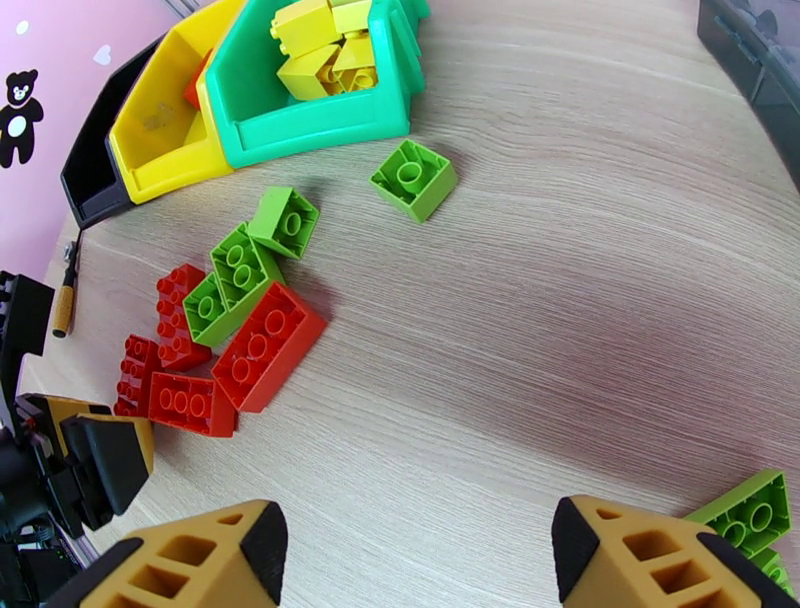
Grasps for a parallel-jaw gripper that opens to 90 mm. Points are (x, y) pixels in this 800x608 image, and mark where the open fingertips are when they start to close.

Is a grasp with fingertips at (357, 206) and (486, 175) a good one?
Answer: Yes

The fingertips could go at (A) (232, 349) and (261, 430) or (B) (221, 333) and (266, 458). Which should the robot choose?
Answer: A

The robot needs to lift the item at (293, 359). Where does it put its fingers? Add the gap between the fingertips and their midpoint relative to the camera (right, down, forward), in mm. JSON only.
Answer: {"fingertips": [[252, 426], [317, 283]], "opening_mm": 87, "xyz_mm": [-69, 22, 218]}

